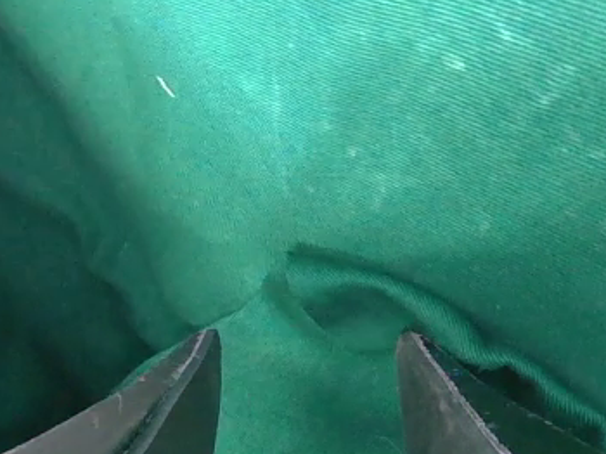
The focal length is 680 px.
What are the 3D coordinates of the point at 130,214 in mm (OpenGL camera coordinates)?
(-53, 4, -211)

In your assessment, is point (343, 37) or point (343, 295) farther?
point (343, 295)

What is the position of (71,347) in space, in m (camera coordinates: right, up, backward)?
(-0.073, -0.038, -0.214)

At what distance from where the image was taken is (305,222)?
162 mm

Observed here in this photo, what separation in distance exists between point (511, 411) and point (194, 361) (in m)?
0.055

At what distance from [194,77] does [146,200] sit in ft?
0.161

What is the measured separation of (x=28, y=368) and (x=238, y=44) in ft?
0.396

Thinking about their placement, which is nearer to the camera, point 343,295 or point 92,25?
point 343,295

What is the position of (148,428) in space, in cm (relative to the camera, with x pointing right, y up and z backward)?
(-2.1, -2.7, -9.0)

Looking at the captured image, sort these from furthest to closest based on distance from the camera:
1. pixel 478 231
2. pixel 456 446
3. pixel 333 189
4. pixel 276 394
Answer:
pixel 276 394
pixel 333 189
pixel 478 231
pixel 456 446

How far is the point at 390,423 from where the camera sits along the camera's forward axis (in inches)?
6.22

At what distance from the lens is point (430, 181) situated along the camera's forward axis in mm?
131

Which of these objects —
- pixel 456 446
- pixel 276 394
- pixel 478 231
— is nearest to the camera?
pixel 456 446

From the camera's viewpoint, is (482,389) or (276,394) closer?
(482,389)

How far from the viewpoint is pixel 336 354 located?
0.165 meters

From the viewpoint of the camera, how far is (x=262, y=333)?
179mm

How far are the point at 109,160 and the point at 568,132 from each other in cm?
14.3

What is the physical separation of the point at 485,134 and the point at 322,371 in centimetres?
7.7

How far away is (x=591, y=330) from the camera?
11.8 centimetres

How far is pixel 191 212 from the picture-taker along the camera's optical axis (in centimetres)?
19.4

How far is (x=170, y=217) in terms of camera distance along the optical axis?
201 mm

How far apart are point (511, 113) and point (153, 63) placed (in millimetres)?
103

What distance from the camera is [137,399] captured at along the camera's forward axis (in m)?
0.101
